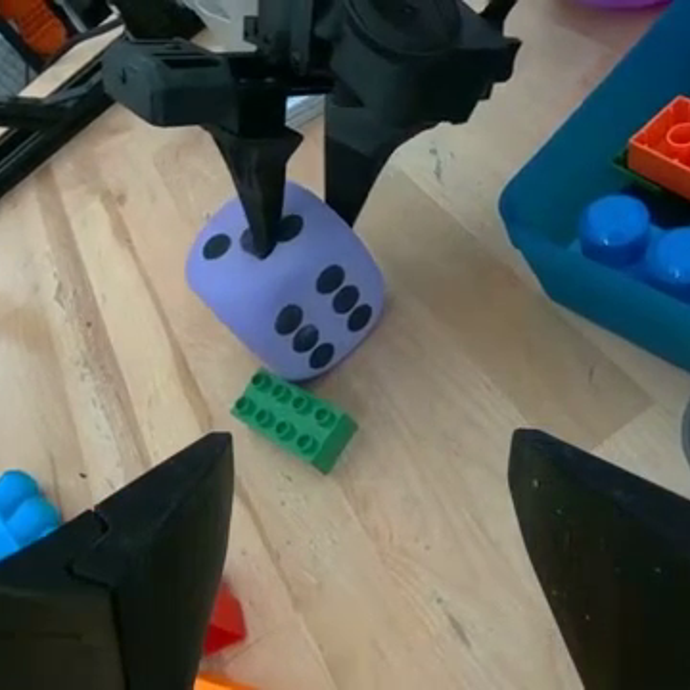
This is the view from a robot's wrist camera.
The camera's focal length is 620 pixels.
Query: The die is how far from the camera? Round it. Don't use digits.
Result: Thirty centimetres
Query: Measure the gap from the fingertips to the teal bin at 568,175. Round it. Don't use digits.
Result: Twenty-three centimetres
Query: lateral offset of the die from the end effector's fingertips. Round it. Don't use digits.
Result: Two centimetres left
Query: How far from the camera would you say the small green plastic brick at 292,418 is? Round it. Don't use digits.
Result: Thirty-three centimetres
